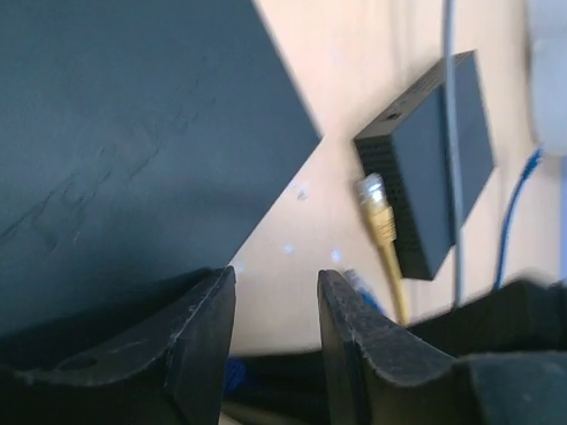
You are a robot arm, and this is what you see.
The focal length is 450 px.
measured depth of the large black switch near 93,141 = 11.7 cm
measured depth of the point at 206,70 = 14.7 cm
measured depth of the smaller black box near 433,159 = 27.8 cm
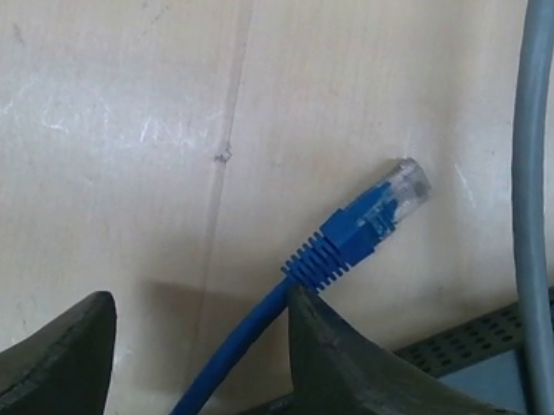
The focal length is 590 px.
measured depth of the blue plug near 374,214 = 14.8 cm
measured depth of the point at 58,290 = 16.5 cm
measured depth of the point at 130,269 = 16.4 cm
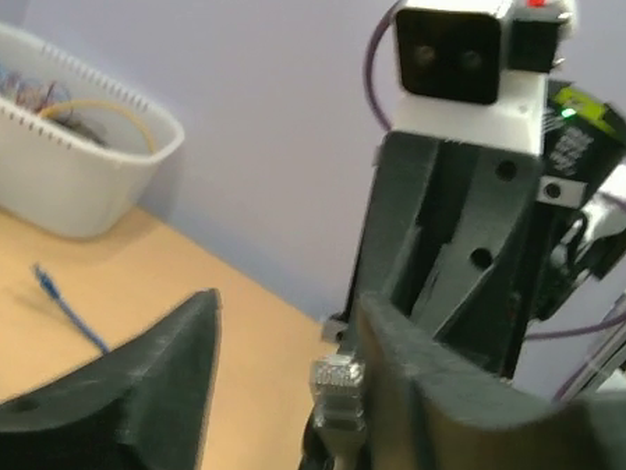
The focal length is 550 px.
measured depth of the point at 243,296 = 82.3 cm
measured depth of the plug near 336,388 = 13.6 cm
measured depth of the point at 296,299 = 91.7 cm
